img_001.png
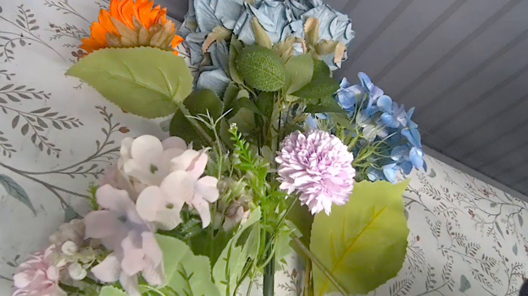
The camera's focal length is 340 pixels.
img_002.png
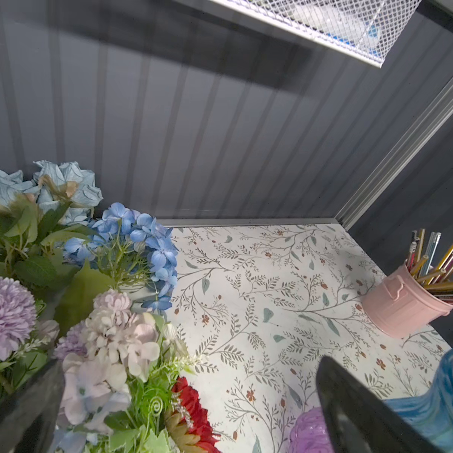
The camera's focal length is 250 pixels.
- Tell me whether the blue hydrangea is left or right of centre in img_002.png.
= left
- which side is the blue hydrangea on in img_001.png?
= right
